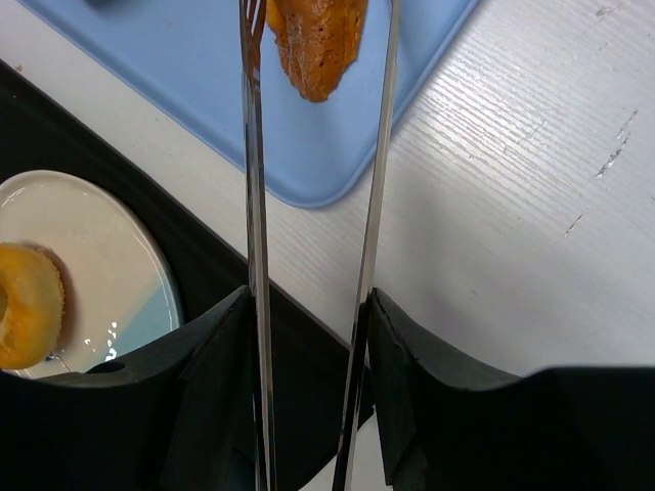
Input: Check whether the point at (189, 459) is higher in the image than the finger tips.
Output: No.
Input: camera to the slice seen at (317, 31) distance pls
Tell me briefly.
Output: Roughly 0.210 metres.
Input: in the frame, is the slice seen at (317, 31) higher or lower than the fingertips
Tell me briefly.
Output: In the frame, the slice seen at (317, 31) appears higher than the fingertips.
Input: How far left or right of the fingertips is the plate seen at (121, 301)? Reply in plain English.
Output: Roughly 0.143 metres to the left for the plate seen at (121, 301).
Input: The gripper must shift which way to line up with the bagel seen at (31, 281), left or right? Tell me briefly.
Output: Looks like left.
